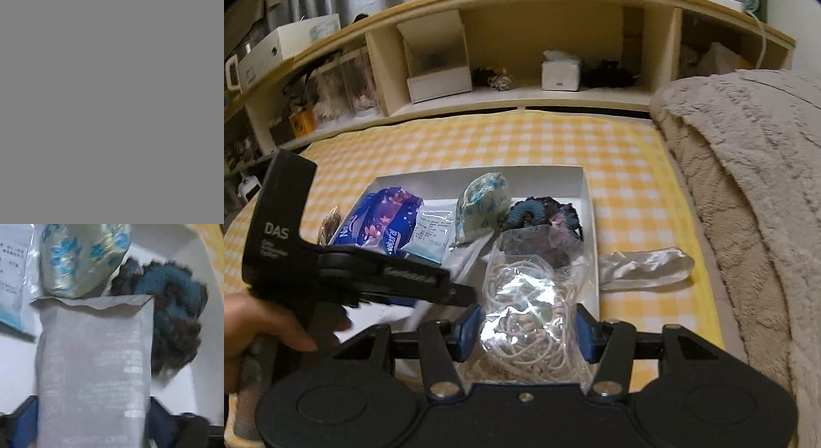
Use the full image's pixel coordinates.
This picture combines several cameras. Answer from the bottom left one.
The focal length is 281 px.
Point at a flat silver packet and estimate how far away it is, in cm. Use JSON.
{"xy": [93, 379], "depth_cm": 14.2}
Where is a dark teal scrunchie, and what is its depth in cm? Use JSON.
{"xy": [168, 311], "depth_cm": 19.1}
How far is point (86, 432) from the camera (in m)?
0.131
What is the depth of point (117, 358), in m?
0.144
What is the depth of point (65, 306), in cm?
16.0
